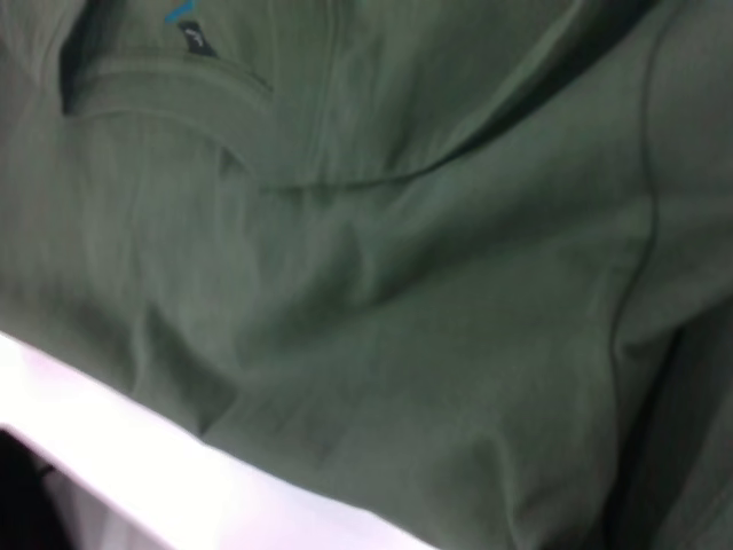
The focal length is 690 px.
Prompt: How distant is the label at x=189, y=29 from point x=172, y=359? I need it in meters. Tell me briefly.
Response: Measured in 3D, the distance from point x=172, y=359 to the label at x=189, y=29 is 0.145m.

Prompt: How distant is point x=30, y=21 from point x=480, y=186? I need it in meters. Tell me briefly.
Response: Measured in 3D, the distance from point x=480, y=186 to point x=30, y=21 is 0.297m.

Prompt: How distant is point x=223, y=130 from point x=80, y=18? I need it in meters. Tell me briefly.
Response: Measured in 3D, the distance from point x=80, y=18 to point x=223, y=130 is 0.123m.

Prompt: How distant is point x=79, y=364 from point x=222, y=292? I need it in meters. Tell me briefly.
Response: Measured in 3D, the distance from point x=222, y=292 to point x=79, y=364 is 0.125m.

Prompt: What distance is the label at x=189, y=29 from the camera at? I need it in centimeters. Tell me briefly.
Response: The label at x=189, y=29 sits 30.4cm from the camera.

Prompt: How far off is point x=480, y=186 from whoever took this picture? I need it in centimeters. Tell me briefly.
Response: The z-distance from the camera to point x=480, y=186 is 21.1cm.

